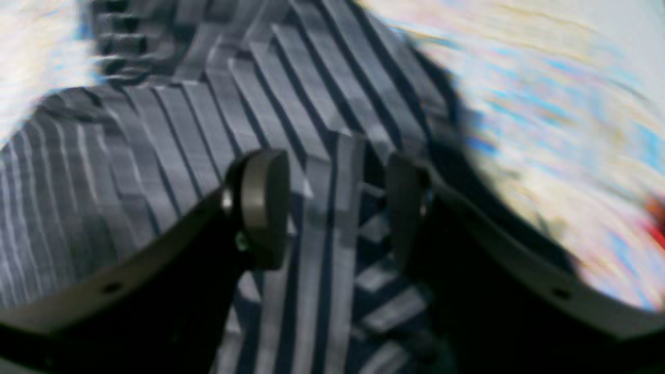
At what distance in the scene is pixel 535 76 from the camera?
221mm

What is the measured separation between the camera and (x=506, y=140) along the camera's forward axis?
0.219 metres

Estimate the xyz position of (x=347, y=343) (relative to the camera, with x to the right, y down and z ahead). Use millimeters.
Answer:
(10, 107, 196)

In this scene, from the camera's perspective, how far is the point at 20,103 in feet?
1.035

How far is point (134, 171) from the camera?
0.804 feet

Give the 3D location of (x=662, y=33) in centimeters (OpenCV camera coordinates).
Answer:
(25.0, -11.8, 21.0)

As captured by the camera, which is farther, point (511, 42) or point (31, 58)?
point (31, 58)

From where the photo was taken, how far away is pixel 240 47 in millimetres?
261

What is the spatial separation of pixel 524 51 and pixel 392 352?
0.251 meters

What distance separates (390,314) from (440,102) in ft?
0.551

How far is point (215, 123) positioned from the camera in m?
0.238

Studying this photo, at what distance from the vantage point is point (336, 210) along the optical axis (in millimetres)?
209

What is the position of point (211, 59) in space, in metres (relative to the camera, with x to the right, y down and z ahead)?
(-0.114, -0.118, 0.262)

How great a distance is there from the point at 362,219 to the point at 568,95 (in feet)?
0.604

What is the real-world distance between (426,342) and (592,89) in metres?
0.224

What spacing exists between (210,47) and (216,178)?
5.38 inches

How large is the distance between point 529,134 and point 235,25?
27.8cm

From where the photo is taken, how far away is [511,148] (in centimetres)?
21.7

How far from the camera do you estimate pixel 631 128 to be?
20.4cm
